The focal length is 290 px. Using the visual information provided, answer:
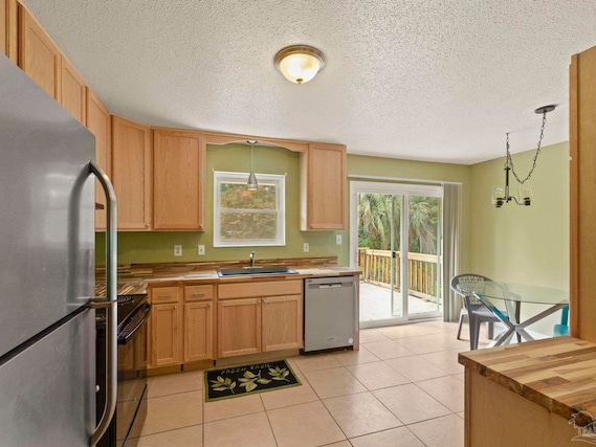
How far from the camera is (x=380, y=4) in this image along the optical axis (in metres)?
1.39

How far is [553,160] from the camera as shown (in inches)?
143

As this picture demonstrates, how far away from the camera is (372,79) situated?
208 centimetres

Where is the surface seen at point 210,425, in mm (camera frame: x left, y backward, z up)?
(640, -2120, -1469)

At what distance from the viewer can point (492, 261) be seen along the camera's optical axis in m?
4.41

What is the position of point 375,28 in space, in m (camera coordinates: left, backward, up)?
(-0.41, -1.56, 1.03)

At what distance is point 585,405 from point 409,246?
12.8ft

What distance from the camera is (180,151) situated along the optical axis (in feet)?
10.3

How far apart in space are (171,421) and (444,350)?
298cm

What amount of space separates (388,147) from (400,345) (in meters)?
2.49

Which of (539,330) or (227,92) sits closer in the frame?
(227,92)

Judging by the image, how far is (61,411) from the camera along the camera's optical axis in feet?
2.29

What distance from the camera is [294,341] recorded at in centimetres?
323

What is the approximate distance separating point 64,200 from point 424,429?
2.53 metres

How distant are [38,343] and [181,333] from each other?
2468mm

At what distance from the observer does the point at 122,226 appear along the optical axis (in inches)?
107

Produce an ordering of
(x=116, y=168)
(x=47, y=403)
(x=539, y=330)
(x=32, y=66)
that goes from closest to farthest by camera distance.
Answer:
1. (x=47, y=403)
2. (x=32, y=66)
3. (x=116, y=168)
4. (x=539, y=330)

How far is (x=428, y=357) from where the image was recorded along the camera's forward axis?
329cm

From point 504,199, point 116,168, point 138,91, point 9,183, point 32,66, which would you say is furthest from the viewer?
point 504,199

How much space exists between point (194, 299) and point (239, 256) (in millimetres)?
843

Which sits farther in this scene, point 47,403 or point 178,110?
point 178,110

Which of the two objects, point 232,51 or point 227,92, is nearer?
point 232,51

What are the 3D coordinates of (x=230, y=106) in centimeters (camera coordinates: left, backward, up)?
(59, -255, 102)
